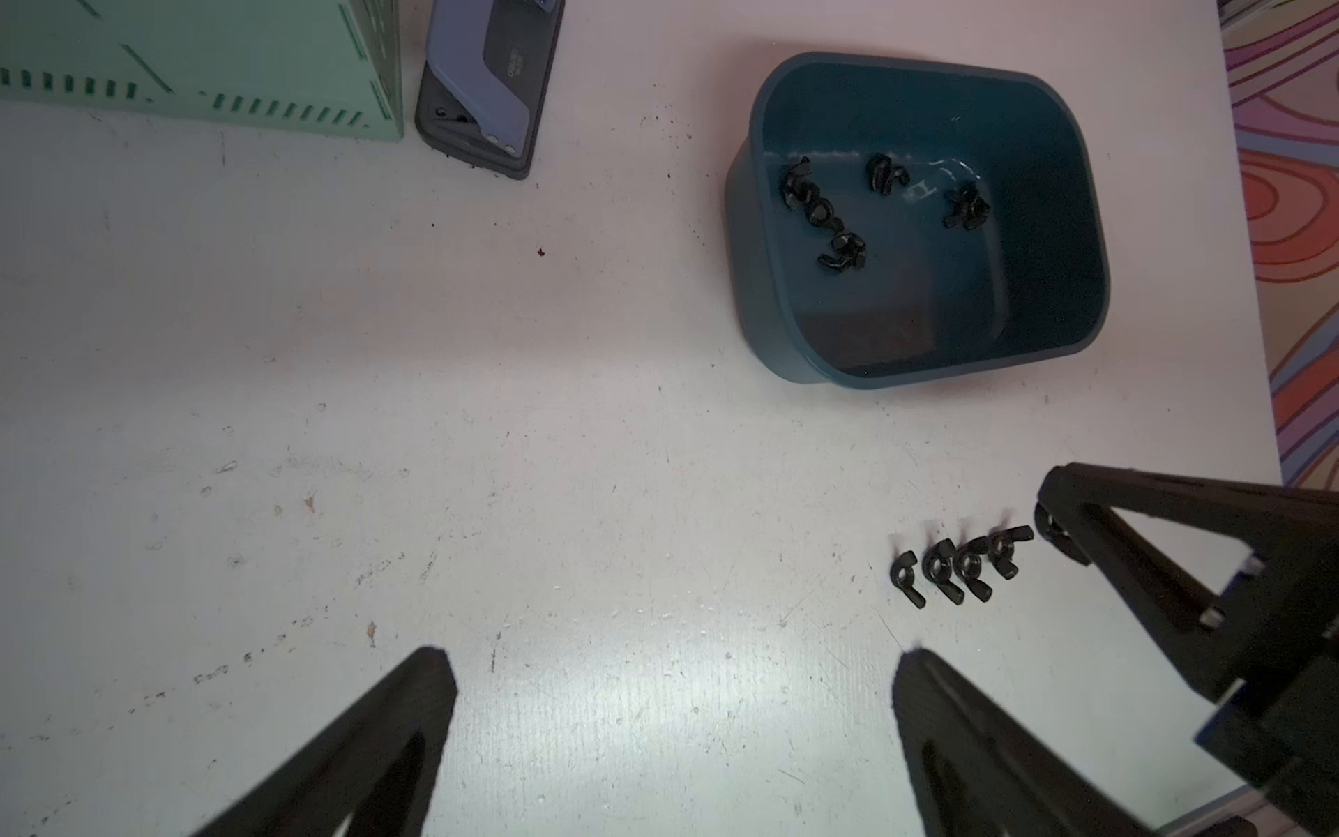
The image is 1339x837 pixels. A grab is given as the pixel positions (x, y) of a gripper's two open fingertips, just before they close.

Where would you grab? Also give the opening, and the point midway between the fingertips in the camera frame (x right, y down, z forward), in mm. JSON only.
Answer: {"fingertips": [[934, 328], [945, 419]], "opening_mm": 53, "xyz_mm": [165, -22, 286]}

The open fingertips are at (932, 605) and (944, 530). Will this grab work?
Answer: Yes

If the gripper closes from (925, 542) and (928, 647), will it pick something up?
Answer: No

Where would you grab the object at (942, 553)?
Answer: [[937, 516], [941, 619]]

